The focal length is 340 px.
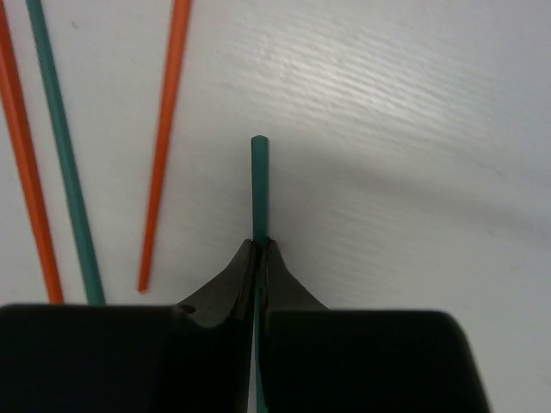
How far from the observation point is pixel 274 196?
0.146 m

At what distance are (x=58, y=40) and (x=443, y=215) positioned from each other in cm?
17.9

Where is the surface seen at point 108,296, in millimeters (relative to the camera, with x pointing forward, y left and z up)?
(163, 82, -41)

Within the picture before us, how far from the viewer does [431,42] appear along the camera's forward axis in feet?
0.423

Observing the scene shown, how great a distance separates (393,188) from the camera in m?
0.141

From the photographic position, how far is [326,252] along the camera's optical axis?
0.489ft

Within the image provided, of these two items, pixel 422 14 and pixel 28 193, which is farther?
pixel 28 193

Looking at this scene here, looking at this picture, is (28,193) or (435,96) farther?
(28,193)

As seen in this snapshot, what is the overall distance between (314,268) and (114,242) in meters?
0.094

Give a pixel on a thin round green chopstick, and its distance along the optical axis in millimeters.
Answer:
(259, 173), 144 millimeters

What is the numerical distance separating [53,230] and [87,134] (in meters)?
0.049

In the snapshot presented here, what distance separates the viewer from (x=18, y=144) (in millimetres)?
149

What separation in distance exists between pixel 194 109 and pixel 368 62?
74 mm

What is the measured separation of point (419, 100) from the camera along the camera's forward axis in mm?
133

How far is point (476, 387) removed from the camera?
0.030 meters

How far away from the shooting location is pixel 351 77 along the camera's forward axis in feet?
0.439

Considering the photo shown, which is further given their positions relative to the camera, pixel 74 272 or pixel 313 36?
pixel 74 272

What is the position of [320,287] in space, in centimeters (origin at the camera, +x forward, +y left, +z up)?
(15.3, -2.0, -3.4)
